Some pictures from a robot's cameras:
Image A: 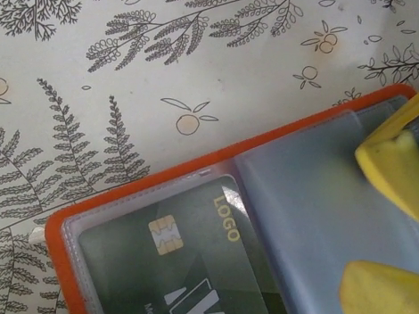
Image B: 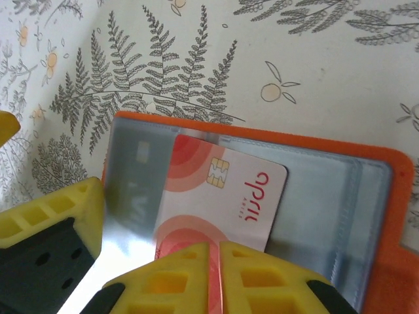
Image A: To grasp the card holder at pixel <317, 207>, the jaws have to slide right.
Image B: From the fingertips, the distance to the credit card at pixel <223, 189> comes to 30 mm.
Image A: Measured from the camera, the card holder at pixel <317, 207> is 118 mm away.
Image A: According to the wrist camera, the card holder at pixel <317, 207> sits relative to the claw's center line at 4 mm up.
